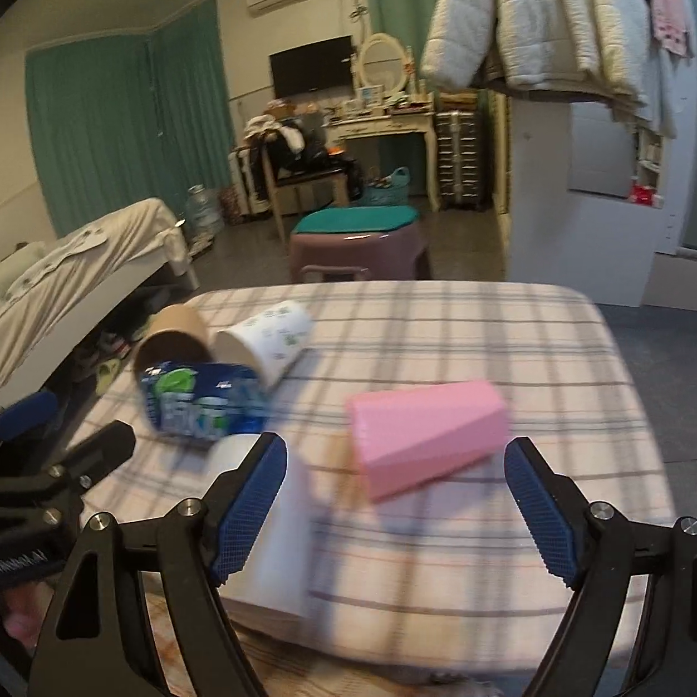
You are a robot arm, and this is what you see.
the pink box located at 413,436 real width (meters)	0.057
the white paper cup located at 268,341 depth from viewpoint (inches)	10.9
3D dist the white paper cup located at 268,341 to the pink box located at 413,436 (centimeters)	15.7
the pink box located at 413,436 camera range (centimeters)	18.8
